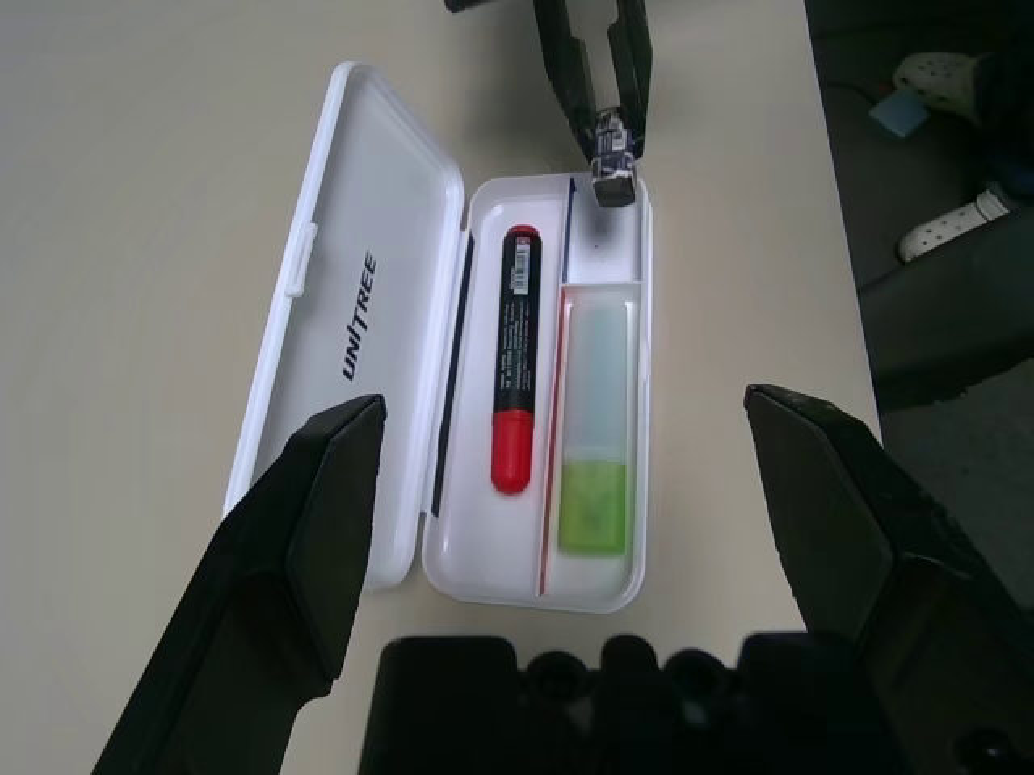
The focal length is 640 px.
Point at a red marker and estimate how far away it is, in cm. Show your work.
Position in the image: (522, 246)
Edge pixels: (497, 359), (536, 360)
Apparent size = sqrt((536 - 497)^2 + (360 - 359)^2) = 39 px
Real size ≈ 1.7 cm
Depth = focal length * real size / apparent size = 640 * 1.7 / 39 = 27.9 cm
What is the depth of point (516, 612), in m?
0.248
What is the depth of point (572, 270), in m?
0.301
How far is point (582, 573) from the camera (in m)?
0.247
